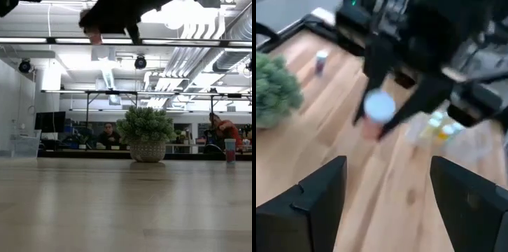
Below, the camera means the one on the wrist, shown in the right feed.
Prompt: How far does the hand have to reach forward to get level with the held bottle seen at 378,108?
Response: About 0.088m.

